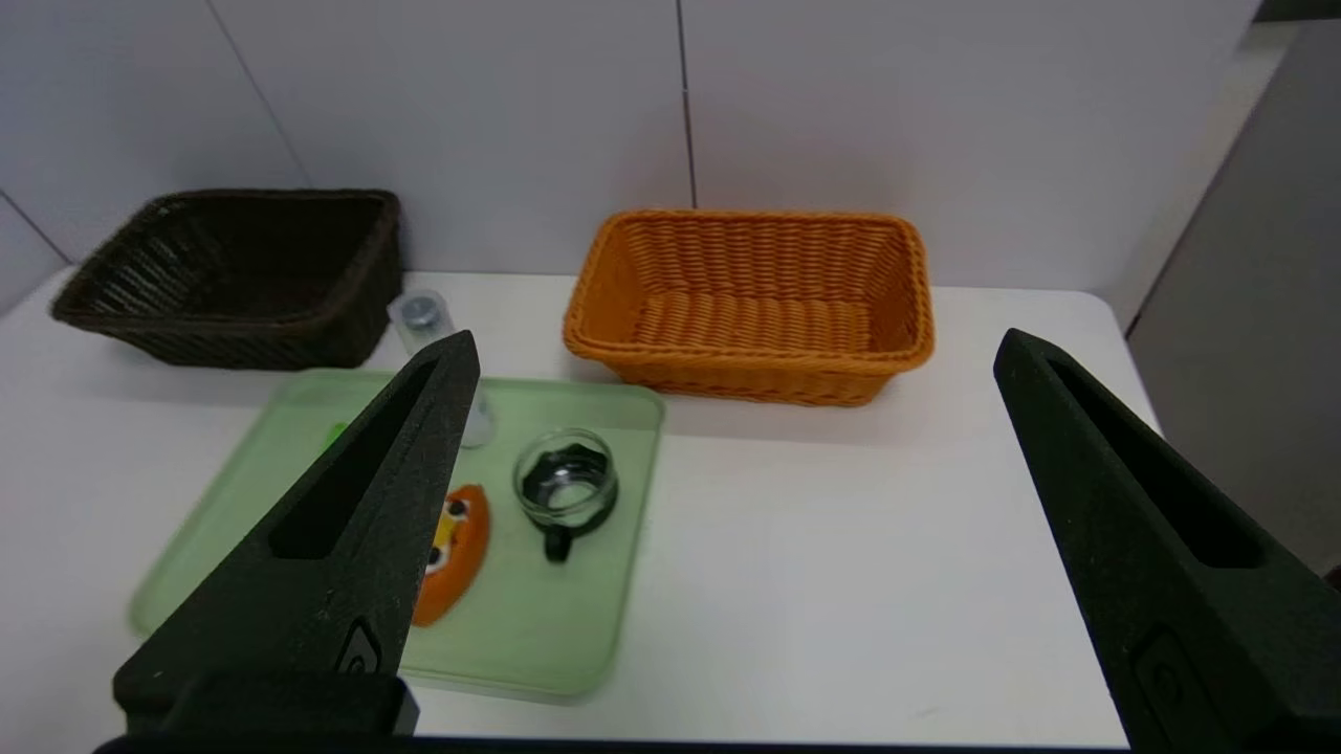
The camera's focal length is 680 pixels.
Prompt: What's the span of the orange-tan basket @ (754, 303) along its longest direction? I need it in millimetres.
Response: 291 millimetres

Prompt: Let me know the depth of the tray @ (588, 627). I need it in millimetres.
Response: 471 millimetres

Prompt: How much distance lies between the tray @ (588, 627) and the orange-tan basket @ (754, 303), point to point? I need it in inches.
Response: 13.7 inches

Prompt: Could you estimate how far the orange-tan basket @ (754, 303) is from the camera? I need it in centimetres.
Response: 67.3 centimetres

